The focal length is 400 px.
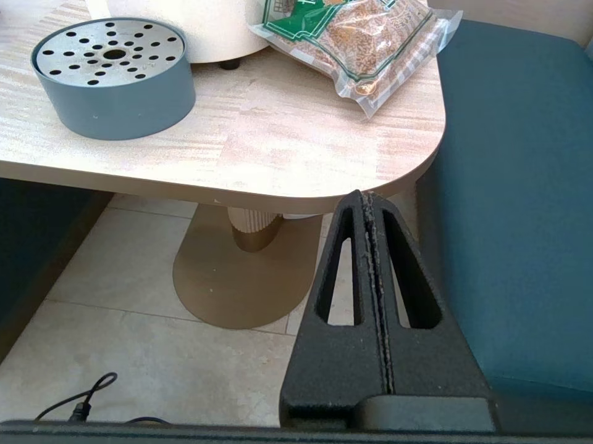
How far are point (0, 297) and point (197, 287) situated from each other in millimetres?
412

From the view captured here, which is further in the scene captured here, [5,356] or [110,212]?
[110,212]

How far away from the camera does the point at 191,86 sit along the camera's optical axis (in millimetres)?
371

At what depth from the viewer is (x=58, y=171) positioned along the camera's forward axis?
1.058ft

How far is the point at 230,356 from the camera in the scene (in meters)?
0.957

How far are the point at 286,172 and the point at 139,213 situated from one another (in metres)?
1.035

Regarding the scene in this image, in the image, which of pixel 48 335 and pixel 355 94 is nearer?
pixel 355 94

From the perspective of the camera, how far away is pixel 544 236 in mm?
674

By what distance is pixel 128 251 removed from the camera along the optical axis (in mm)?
1154

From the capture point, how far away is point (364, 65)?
1.220 ft

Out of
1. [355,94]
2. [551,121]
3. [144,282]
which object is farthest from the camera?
[144,282]

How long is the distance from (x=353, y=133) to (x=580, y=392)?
19.61 inches

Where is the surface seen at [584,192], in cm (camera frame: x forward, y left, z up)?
(74.5, -57.7, 5.9)

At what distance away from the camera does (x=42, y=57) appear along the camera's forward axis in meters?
0.331

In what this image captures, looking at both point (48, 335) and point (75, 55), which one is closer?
point (75, 55)

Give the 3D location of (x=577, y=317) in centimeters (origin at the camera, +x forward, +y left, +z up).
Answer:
(57.2, -43.1, -14.8)

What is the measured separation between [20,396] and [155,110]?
0.896 metres

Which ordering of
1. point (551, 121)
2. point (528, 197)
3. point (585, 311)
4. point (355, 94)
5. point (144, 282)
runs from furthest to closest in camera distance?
point (144, 282), point (551, 121), point (528, 197), point (585, 311), point (355, 94)

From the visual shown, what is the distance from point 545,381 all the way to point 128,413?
0.824m

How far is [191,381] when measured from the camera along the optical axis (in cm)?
92.3

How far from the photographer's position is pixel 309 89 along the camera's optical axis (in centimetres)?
40.4

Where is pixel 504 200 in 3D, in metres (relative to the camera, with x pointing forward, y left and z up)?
(0.731, -0.400, 0.043)

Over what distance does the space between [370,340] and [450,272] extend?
2.069 ft
